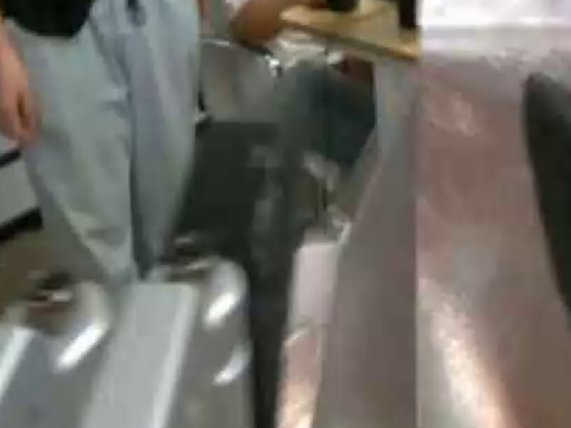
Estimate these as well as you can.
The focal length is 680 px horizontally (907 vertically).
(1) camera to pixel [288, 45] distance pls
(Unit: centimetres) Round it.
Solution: 178 centimetres
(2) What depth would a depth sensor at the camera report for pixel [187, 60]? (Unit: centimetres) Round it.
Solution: 171 centimetres
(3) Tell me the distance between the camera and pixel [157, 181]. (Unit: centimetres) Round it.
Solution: 170 centimetres
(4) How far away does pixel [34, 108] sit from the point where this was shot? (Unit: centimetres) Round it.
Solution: 143 centimetres
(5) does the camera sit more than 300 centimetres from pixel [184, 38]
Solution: no
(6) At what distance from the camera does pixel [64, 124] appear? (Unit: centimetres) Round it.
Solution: 155 centimetres
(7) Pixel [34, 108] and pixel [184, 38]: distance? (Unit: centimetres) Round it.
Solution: 40 centimetres
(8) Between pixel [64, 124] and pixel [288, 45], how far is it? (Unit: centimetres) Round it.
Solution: 57 centimetres
